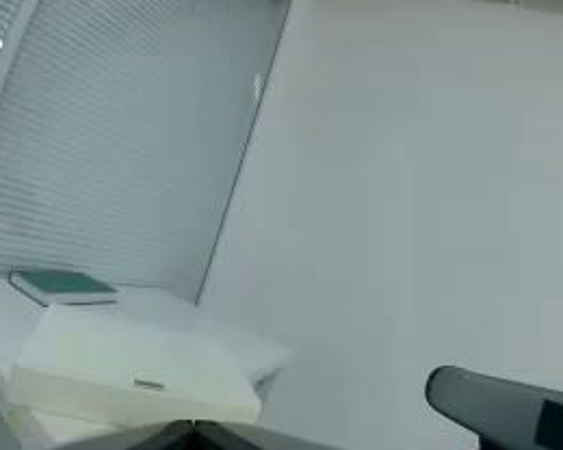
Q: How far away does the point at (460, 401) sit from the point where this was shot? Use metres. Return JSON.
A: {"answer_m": 0.16}
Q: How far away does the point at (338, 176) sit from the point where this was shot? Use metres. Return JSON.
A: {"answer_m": 1.56}
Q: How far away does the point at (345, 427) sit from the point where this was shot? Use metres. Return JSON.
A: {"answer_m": 1.31}
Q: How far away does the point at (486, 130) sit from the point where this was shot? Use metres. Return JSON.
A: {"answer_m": 1.44}
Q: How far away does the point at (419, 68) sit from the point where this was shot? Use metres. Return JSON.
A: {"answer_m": 1.58}
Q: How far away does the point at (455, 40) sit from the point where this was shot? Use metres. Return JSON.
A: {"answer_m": 1.57}
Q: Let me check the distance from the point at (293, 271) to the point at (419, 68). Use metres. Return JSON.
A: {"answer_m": 1.18}
